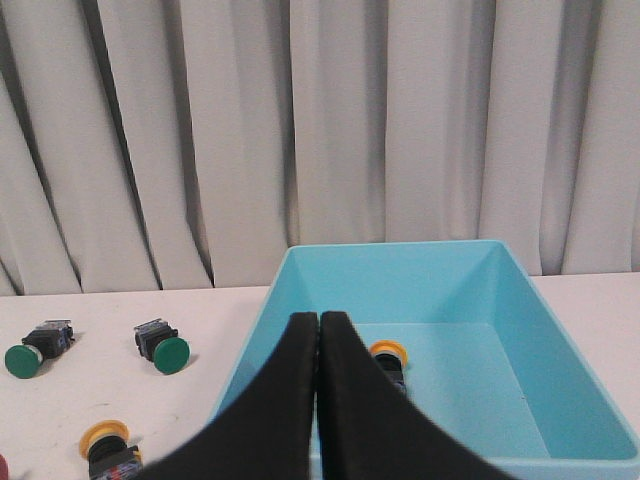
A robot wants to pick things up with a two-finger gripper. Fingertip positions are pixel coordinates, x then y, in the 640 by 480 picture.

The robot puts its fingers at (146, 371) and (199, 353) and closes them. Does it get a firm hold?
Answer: Yes

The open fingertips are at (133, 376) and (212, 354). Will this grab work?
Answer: Yes

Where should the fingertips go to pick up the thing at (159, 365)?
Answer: [[146, 377], [197, 349]]

